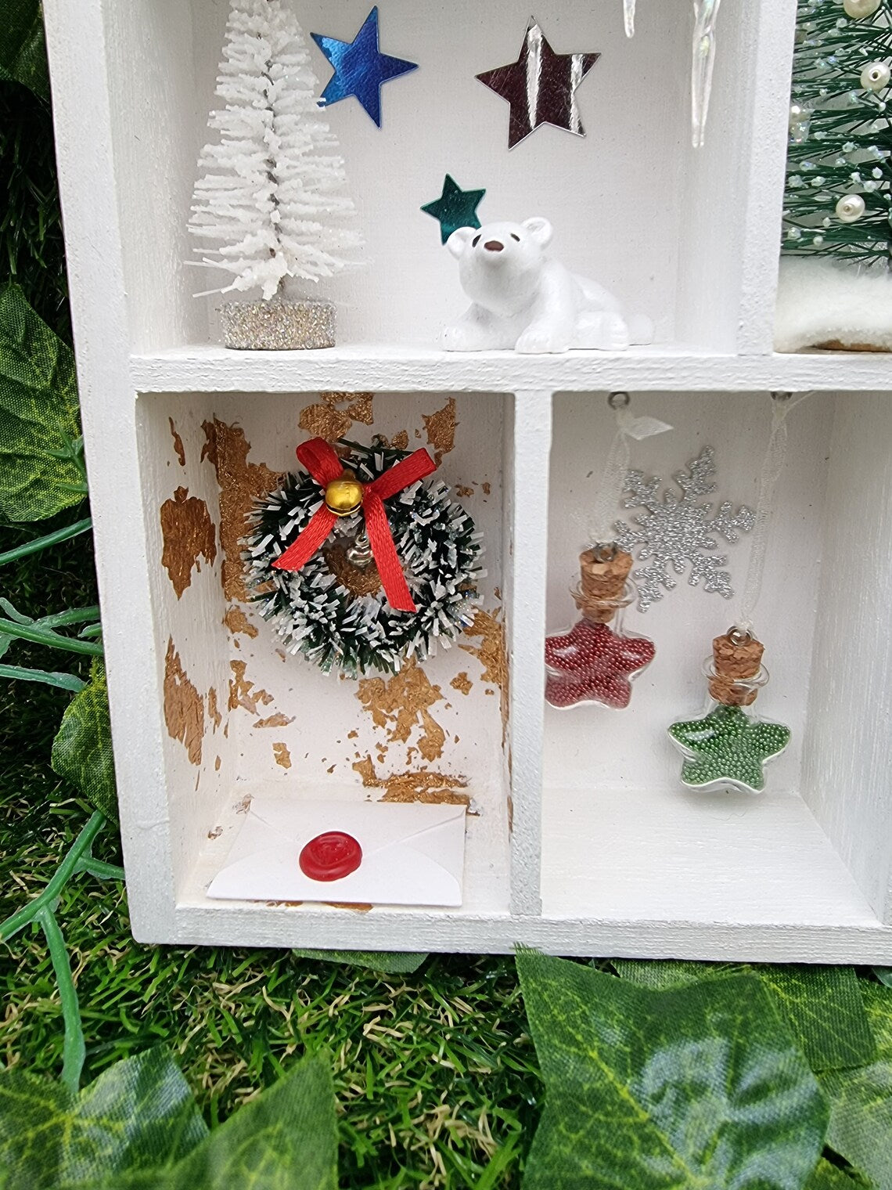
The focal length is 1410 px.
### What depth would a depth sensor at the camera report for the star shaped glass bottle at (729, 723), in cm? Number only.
25.8

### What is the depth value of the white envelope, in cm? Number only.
25.7

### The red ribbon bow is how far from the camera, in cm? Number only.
24.8

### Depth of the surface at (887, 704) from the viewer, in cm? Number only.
23.1

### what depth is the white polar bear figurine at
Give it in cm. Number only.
22.6

